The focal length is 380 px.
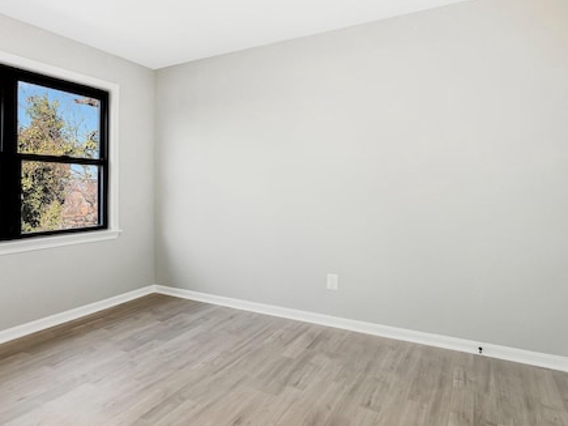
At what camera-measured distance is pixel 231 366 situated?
104 inches

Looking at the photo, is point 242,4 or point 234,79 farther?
point 234,79

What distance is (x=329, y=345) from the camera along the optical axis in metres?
3.08

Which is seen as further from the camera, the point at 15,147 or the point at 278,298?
the point at 278,298

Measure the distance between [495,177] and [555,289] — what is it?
83cm

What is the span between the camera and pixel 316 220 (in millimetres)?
3479

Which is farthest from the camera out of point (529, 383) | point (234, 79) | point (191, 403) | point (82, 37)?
point (234, 79)

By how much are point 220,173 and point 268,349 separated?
183 centimetres

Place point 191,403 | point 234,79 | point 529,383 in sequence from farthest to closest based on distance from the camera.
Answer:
1. point 234,79
2. point 529,383
3. point 191,403

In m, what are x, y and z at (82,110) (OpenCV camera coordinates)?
(-2.02, -1.03, 3.46)

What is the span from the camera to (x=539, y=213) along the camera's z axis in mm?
2830

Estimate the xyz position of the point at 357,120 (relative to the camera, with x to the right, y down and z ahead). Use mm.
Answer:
(600, -792, 3281)

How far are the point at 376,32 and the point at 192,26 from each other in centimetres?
156

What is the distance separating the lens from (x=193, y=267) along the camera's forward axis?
13.4ft

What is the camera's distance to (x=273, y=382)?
2476mm

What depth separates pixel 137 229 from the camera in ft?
13.4

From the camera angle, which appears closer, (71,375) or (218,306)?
(71,375)

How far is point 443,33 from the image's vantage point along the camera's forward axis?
9.78 ft

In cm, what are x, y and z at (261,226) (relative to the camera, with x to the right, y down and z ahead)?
(-24, 13, 372)

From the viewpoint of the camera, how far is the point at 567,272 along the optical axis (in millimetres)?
2805

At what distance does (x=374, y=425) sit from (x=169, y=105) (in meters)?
3.56

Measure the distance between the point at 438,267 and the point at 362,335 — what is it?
0.83 metres

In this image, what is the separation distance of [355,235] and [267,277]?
97cm
